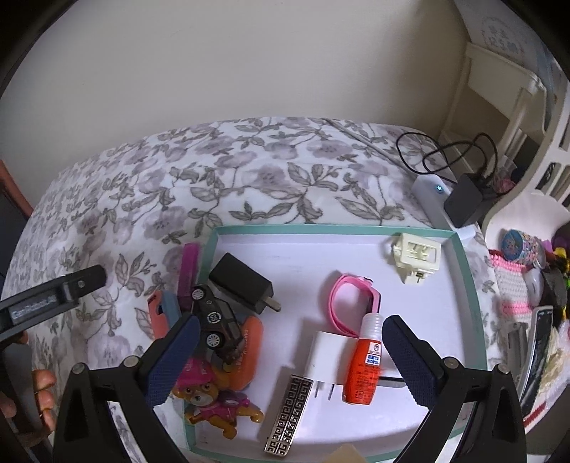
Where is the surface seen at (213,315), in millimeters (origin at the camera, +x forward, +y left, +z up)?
(157, 58, -50)

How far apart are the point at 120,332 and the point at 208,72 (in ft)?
1.626

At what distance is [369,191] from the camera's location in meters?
0.285

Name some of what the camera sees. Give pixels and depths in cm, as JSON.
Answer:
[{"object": "teal-rimmed white tray", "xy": [467, 285], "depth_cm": 18.9}]

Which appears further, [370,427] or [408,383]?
[370,427]

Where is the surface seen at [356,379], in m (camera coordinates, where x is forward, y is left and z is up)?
(0.134, -0.049, -0.093)

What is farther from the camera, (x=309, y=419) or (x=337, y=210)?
(x=337, y=210)

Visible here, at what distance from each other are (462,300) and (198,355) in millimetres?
278

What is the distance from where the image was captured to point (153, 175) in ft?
1.085

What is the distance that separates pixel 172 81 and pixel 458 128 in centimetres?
69.9

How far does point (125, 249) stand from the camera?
254 millimetres

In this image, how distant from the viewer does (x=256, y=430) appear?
0.149 m

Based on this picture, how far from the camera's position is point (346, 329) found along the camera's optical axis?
7.22 inches

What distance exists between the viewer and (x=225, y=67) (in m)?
0.319

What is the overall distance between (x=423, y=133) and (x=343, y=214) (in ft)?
1.161

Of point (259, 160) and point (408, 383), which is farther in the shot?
point (259, 160)

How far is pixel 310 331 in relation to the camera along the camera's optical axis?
0.644 ft

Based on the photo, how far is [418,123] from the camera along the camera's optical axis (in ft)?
1.328
